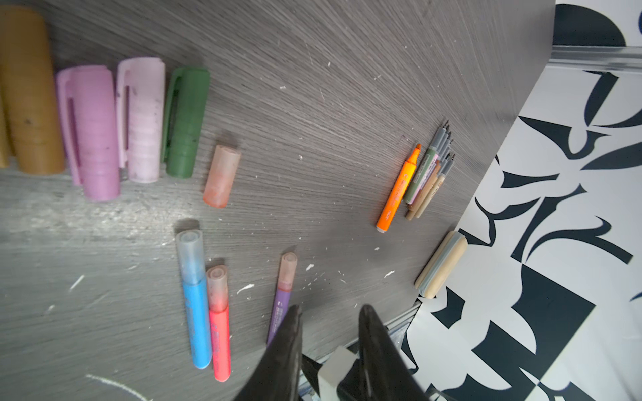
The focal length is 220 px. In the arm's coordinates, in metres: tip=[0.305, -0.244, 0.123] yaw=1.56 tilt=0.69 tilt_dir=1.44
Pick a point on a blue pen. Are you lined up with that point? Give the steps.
Blue pen: at (194, 301)
Where the gripper would land, going straight down: (231, 200)
Error right in the picture ≈ -0.044 m
Error up in the picture ≈ -0.061 m
Picture right, in the arm's axes = (cos(yaw), sin(yaw)) = (cos(1.56), sin(1.56)) = (0.011, 1.000)
Picture up, in the arm's axes = (-sin(yaw), cos(yaw)) = (-1.000, 0.011)
Move = error right × picture right + error up × picture up = -0.044 × (0.011, 1.000) + (-0.061) × (-1.000, 0.011) = (0.061, -0.045) m
Goal = tip + move = (0.305, -0.244) + (0.061, -0.045) = (0.366, -0.289) m
Distance to move = √(0.061² + (-0.045)²) = 0.076 m
Lined up (within 0.02 m)? 0.076 ≥ 0.02, so no
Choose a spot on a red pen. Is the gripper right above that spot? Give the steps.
Red pen: at (219, 322)
Where the gripper would land, going straight down: (231, 200)
Error right in the picture ≈ -0.035 m
Error up in the picture ≈ -0.098 m
Picture right, in the arm's axes = (cos(yaw), sin(yaw)) = (cos(1.56), sin(1.56)) = (0.011, 1.000)
Picture up, in the arm's axes = (-sin(yaw), cos(yaw)) = (-1.000, 0.011)
Move = error right × picture right + error up × picture up = -0.035 × (0.011, 1.000) + (-0.098) × (-1.000, 0.011) = (0.098, -0.036) m
Goal = tip + move = (0.305, -0.244) + (0.098, -0.036) = (0.403, -0.280) m
Distance to move = √(0.098² + (-0.036)²) = 0.104 m
Lined up (within 0.02 m)? 0.104 ≥ 0.02, so no
